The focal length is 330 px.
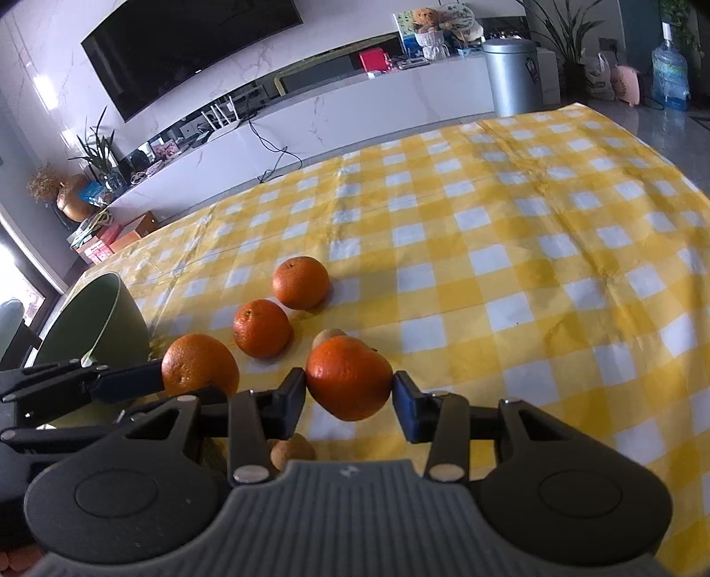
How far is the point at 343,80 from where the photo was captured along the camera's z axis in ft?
4.739

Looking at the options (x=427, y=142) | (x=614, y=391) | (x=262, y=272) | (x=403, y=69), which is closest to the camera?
(x=614, y=391)

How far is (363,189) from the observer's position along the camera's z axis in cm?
38.3

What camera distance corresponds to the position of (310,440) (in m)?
0.199

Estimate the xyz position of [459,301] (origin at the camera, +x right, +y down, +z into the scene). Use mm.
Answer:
(79, 2, 233)

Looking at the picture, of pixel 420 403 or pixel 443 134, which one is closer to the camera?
pixel 420 403

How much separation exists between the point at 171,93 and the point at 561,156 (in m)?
2.022

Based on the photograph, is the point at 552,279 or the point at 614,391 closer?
the point at 614,391

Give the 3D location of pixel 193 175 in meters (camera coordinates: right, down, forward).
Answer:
(-0.876, -0.695, 1.632)

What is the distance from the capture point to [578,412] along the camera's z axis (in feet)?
0.484

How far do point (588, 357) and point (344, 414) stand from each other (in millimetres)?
152

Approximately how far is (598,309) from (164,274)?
1.650ft

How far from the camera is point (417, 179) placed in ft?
1.188

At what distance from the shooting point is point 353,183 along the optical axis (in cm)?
40.3

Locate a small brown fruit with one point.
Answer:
[327, 335]

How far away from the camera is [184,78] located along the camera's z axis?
52.95 inches

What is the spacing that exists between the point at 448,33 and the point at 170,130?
1.703 metres

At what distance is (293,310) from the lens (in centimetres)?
27.0
